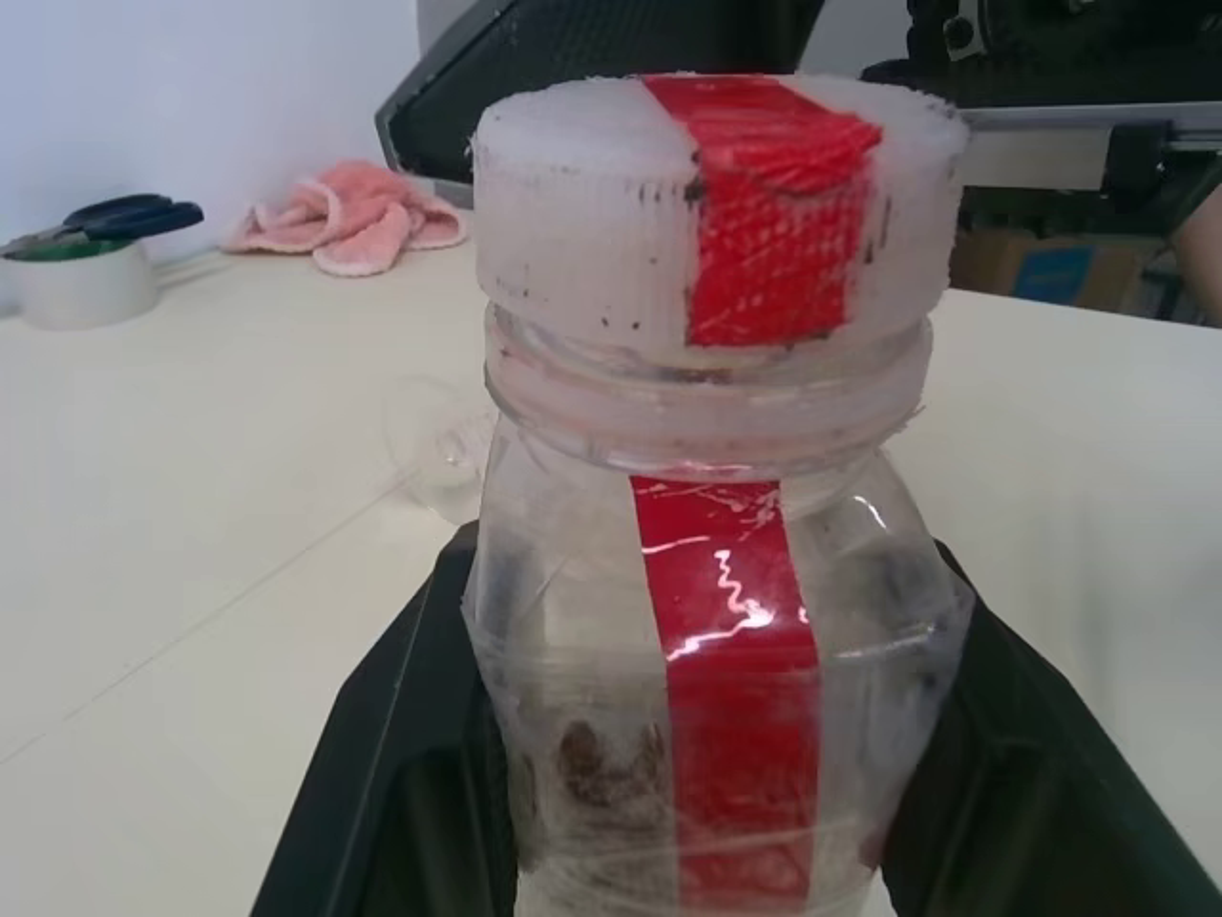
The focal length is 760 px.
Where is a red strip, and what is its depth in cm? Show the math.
Position in the image: (736, 635)
Edge pixels: (669, 699), (817, 681)
Size in the image = √((817 − 669)² + (699 − 681)²) = 149 px
True size ≈ 1.1 cm
Distance from the camera = focal length × true size / size in the image = 760 × 1.1 / 149 = 5.6 cm
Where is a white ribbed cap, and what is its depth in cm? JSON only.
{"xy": [600, 277], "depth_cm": 5.5}
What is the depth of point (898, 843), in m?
0.07
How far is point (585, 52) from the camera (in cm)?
7.9
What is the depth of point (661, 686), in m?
0.06
